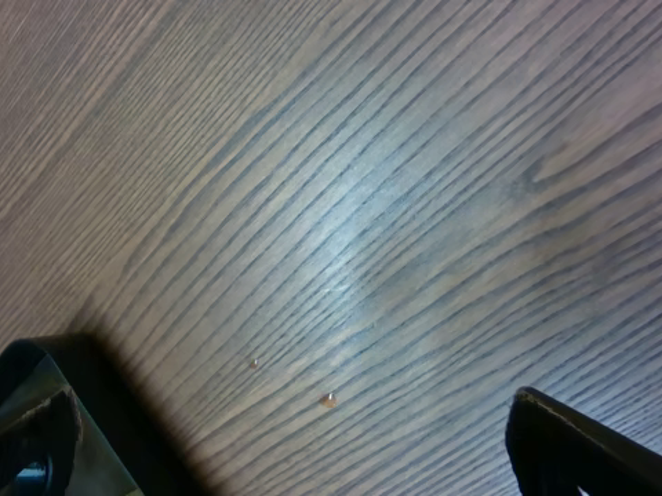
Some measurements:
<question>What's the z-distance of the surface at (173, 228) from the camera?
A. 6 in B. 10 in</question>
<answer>B</answer>
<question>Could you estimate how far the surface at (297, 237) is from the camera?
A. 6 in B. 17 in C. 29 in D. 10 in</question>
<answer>D</answer>
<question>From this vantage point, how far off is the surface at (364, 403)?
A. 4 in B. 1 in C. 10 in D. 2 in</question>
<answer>C</answer>
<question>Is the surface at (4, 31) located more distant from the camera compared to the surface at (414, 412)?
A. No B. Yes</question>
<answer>B</answer>
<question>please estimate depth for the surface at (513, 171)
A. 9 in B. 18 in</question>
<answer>A</answer>
